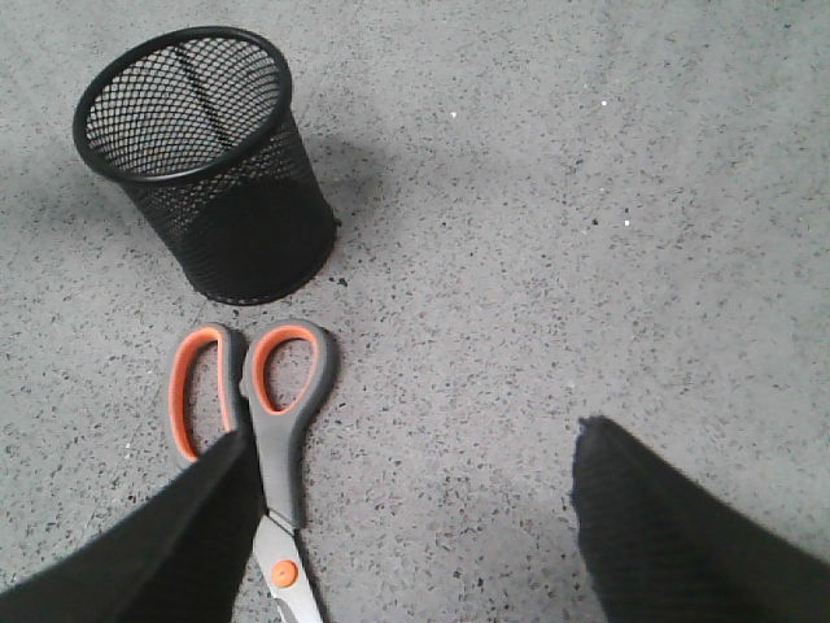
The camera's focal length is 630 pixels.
camera range to the scissors - 26.9 cm
the scissors L-R distance from jaws - 5.9 cm left
